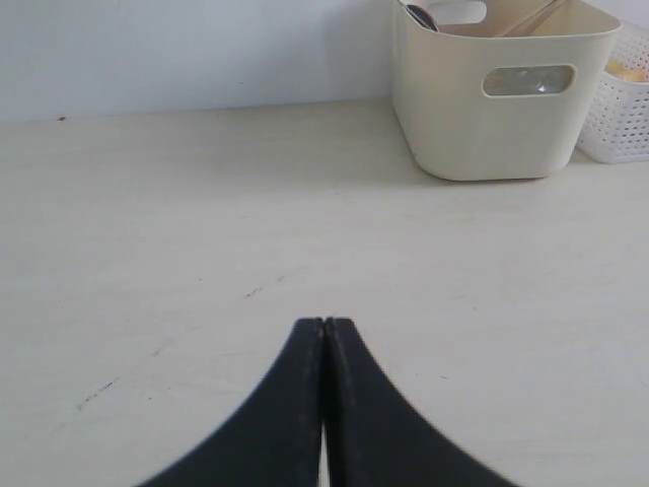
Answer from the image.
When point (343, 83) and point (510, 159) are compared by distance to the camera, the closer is point (510, 159).
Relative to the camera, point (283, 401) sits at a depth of 79 mm.
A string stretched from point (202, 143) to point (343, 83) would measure 206 mm.
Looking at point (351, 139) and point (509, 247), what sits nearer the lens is point (509, 247).
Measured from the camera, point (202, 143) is 580 mm away.
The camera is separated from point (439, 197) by 476 mm.
